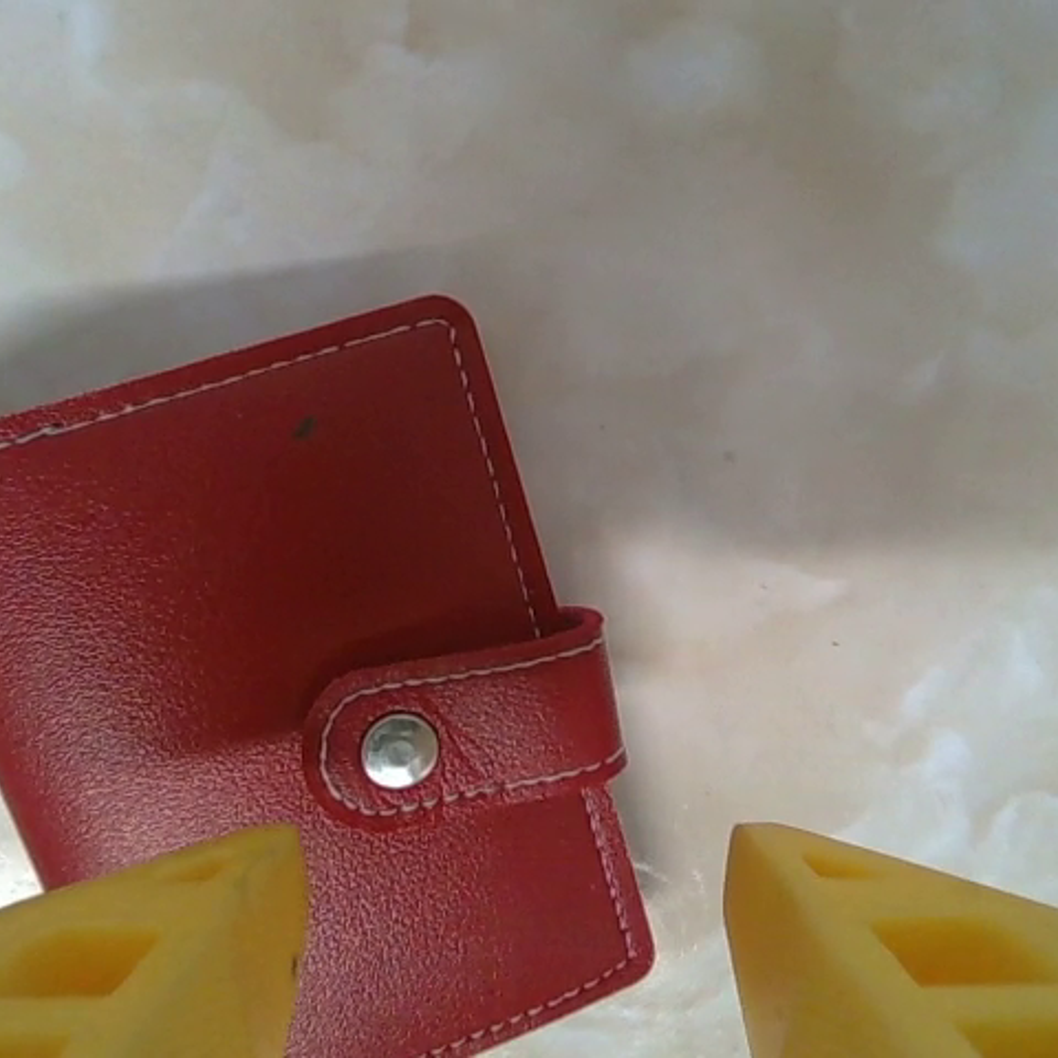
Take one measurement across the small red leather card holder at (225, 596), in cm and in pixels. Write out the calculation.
Physical size ≈ 7.3 cm
Edge pixels: (15, 825), (551, 593)
Apparent size = √((551 − 15)² + (825 − 593)²) = 584 px
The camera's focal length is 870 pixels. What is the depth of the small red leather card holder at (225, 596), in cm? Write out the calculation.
Distance = focal length × physical size ÷ apparent size = 870 × 7.3 ÷ 584 = 10.9 cm
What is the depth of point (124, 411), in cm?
10.0
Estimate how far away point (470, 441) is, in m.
0.108
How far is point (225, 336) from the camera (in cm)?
11.5
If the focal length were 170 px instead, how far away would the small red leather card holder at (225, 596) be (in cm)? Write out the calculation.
Distance = focal length × physical size ÷ apparent size = 170 × 7.3 ÷ 584 = 2.1 cm
